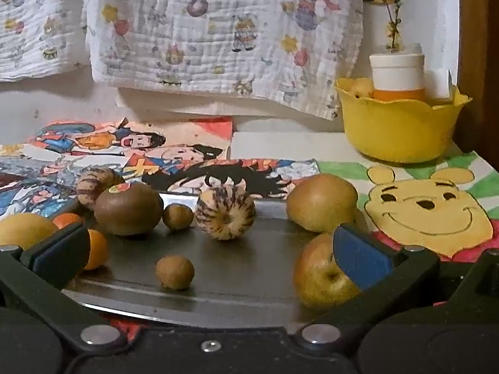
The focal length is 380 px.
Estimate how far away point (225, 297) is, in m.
0.25
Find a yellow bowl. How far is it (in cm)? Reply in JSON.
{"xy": [398, 123], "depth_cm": 44.4}
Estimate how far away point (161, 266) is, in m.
0.26
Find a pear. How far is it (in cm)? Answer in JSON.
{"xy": [321, 273], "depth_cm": 20.0}
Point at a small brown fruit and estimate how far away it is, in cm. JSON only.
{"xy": [174, 272], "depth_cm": 25.4}
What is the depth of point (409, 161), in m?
0.47
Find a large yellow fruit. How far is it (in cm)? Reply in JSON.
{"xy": [22, 231], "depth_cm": 25.5}
